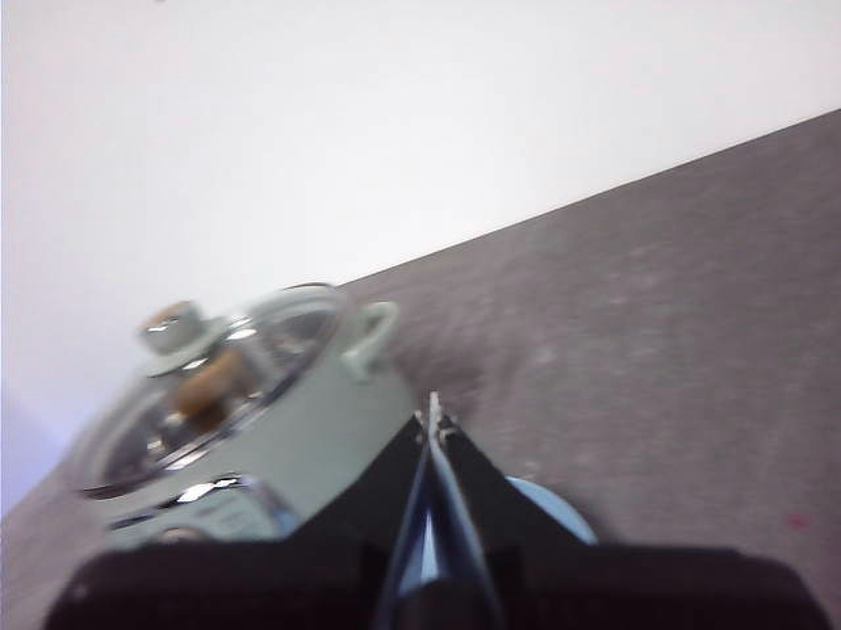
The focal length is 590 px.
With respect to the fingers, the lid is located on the left.
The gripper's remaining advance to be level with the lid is thirty-one centimetres.
